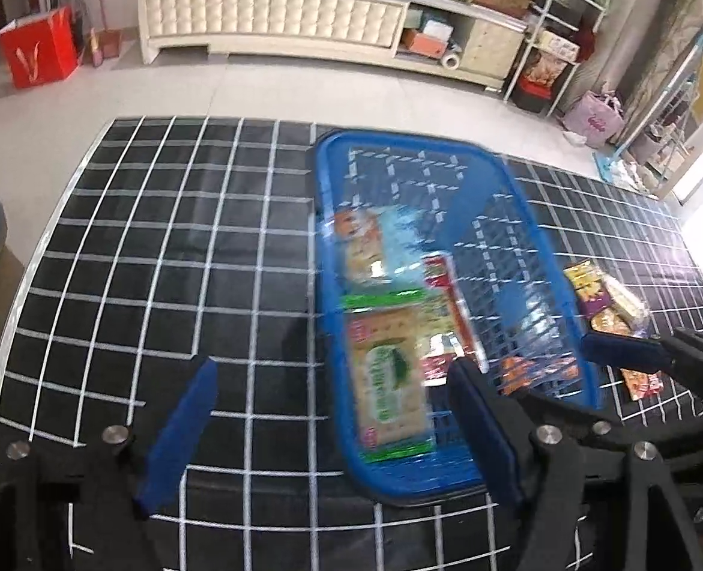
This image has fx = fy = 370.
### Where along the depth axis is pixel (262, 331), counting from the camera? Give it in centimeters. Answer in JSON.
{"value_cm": 31.6}

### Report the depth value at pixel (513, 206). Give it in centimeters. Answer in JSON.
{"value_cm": 28.7}

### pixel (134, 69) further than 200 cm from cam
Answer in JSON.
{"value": false}

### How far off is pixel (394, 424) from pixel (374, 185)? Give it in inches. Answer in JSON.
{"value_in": 8.0}

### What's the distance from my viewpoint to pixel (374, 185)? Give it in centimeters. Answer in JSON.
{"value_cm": 32.2}

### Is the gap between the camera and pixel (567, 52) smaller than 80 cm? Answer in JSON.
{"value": false}

